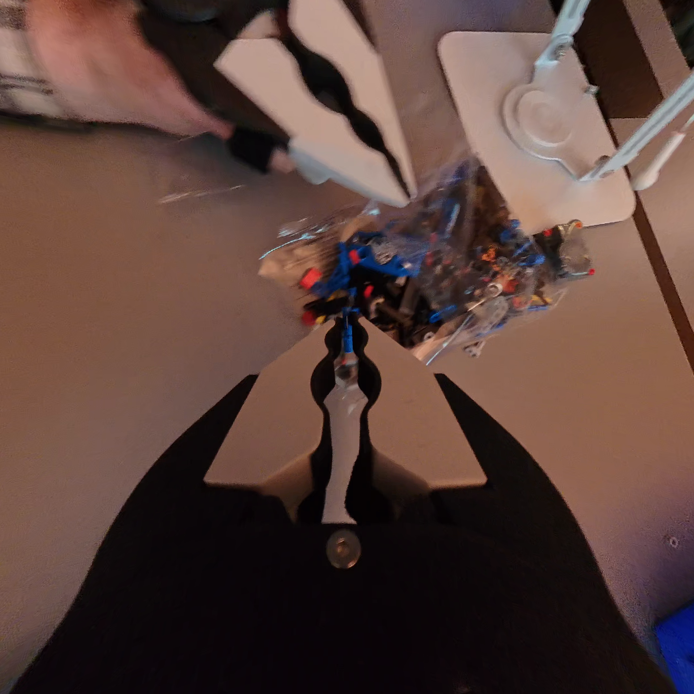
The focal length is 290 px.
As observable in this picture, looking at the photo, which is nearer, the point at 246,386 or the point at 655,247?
the point at 246,386

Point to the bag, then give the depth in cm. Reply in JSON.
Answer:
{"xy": [451, 270], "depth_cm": 22.0}

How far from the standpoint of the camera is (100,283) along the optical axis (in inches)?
7.77

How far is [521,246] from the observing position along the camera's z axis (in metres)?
0.237

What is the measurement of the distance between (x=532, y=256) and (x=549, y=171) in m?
0.121

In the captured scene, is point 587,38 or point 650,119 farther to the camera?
point 587,38

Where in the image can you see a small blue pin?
[348,336]

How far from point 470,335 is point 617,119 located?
1.084 ft

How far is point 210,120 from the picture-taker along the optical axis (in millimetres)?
159

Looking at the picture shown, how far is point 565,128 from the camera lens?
287mm

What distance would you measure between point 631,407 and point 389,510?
0.233 metres

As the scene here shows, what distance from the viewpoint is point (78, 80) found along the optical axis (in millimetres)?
171

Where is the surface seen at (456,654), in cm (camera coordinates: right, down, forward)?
(1.5, 4.1, 3.9)

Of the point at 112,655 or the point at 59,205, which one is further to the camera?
the point at 59,205

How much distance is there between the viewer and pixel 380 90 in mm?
140

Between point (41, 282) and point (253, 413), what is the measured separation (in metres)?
0.216

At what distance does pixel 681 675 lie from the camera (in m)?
0.197

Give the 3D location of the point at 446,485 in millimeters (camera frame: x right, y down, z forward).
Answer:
(22, 30, 63)

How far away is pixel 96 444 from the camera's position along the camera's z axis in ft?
0.591
